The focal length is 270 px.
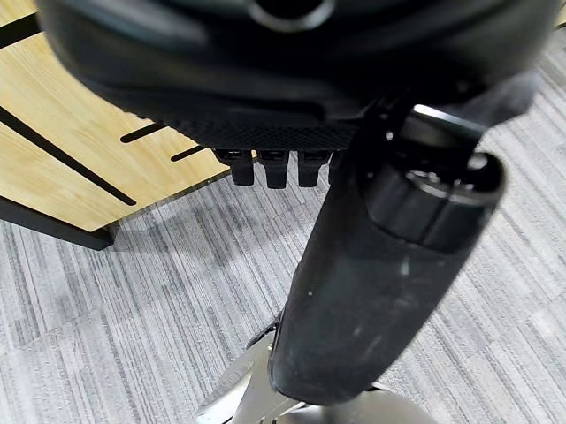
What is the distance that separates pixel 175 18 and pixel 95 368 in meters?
0.757

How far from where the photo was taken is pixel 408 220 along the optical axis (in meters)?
0.050

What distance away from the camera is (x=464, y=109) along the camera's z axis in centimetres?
4.8

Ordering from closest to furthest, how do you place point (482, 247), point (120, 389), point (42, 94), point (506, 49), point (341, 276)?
point (506, 49) < point (341, 276) < point (42, 94) < point (120, 389) < point (482, 247)

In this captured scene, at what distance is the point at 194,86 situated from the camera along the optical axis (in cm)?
4.6

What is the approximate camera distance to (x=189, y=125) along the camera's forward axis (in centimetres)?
6.3

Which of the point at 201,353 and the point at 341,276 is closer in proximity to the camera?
the point at 341,276

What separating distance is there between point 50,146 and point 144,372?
0.471 meters

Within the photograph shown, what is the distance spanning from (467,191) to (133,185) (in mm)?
586

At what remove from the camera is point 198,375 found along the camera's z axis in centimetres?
56.9

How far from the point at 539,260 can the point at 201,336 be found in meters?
0.814

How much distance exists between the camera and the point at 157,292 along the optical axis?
2.042 ft

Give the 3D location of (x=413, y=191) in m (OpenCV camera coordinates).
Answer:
(0.021, -0.005, 0.048)

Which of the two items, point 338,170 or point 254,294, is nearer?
point 338,170

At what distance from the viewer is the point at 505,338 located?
591 millimetres

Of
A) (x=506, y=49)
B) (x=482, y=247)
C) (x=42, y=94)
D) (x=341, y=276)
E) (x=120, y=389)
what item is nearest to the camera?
(x=506, y=49)

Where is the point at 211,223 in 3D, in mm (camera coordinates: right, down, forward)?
(-211, 6, 673)

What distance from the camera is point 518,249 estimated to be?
2.149ft

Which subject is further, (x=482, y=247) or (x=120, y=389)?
(x=482, y=247)

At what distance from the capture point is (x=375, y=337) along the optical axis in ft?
0.218

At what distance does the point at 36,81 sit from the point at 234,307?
0.498 m

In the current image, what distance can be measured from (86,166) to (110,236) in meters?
0.290

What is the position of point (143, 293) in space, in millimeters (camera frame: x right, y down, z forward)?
(-352, 167, 621)
